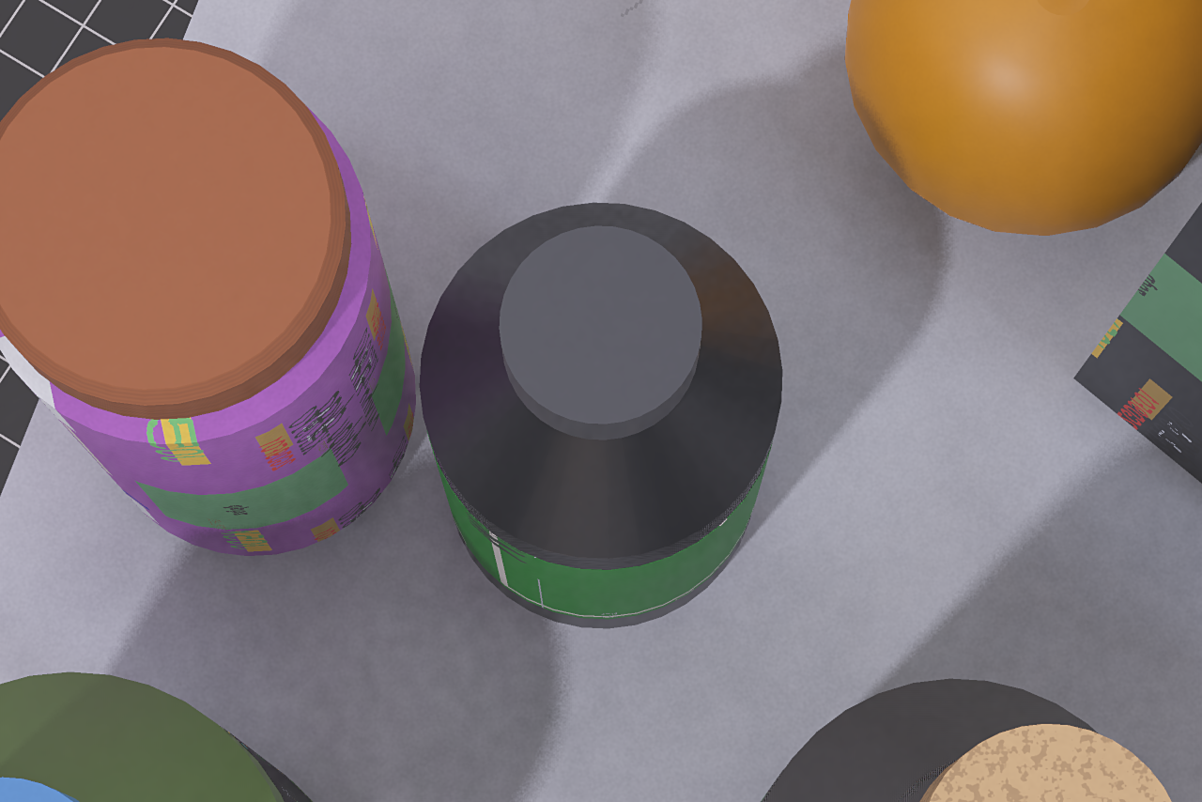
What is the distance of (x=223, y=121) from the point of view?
462mm

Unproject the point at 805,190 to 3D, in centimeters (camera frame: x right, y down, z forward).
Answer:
(3.9, -4.0, 60.7)

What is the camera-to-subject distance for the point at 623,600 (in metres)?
0.553

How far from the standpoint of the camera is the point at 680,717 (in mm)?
588

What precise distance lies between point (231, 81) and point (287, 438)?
61mm

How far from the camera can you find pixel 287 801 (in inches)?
19.37

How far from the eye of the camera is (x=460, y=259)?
0.604 metres

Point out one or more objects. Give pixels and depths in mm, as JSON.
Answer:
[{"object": "bottle", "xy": [601, 410], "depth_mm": 465}]

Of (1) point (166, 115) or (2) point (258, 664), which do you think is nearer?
(1) point (166, 115)

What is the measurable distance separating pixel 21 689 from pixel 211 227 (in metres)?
0.075

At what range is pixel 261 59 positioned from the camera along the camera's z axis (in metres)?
0.612

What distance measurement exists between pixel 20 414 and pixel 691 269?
912 millimetres

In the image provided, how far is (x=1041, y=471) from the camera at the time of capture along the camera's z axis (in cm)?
59.6

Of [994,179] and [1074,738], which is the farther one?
[994,179]

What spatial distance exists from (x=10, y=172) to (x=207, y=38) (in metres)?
0.157

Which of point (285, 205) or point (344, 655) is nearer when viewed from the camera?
point (285, 205)

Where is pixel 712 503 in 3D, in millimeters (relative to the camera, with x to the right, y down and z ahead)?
(18, 16, 500)

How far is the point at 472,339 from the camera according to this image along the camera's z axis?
19.42 inches
